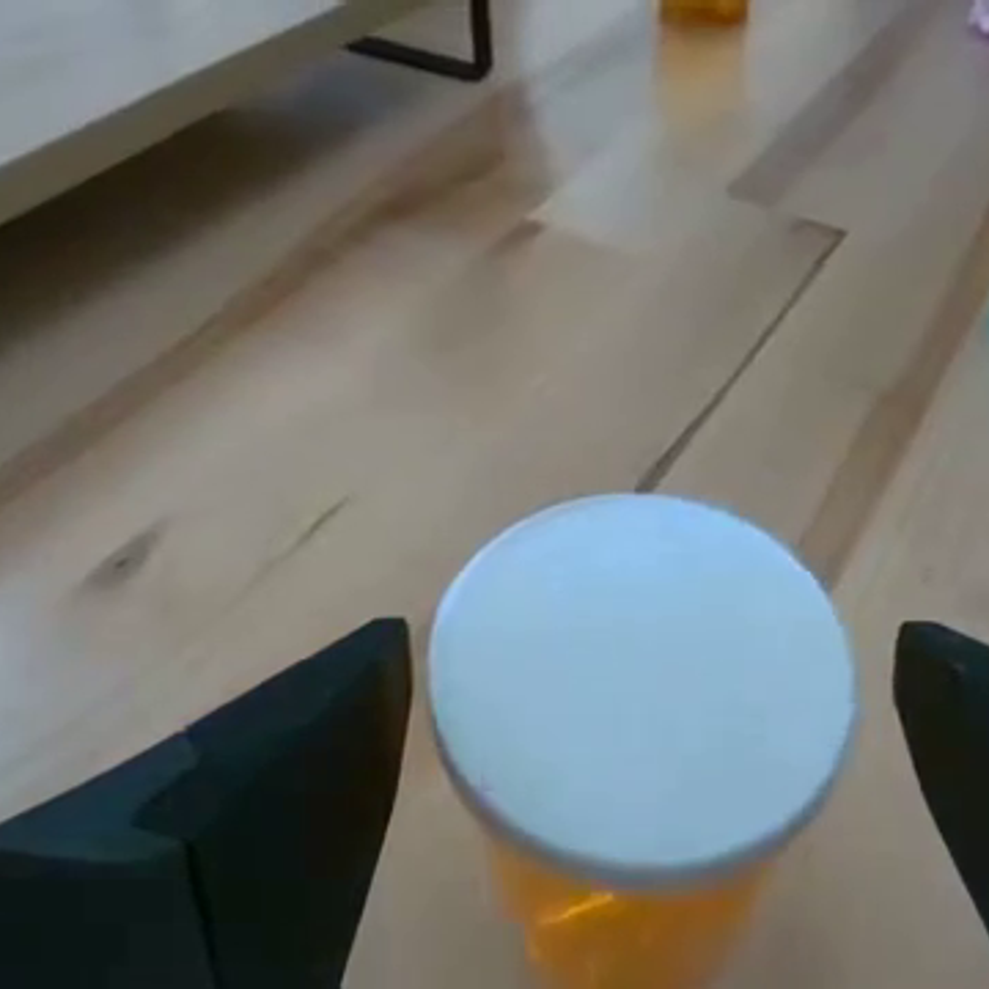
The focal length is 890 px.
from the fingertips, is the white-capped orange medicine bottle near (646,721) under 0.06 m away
yep

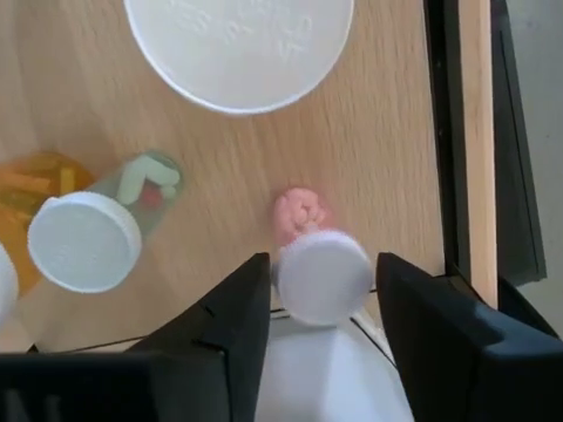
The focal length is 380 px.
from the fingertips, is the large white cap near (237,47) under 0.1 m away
yep

